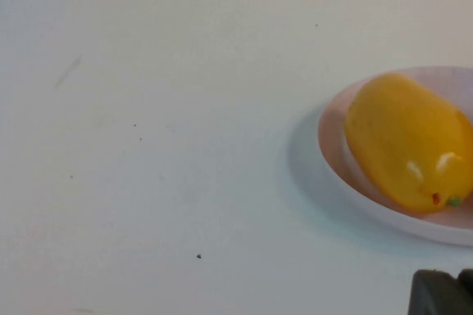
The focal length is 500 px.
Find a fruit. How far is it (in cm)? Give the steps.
Position in the image: (414, 145)
Edge pixels: (381, 191), (443, 98)
Size in pixels = √((443 - 381)² + (191 - 98)²) = 112 px
Actual size ≈ 6.7 cm
Distance = focal length · actual size / size in pixels = 500 · 6.7 / 112 = 29.9 cm
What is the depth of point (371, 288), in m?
0.264
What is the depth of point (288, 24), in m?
0.520
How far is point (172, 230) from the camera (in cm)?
30.2
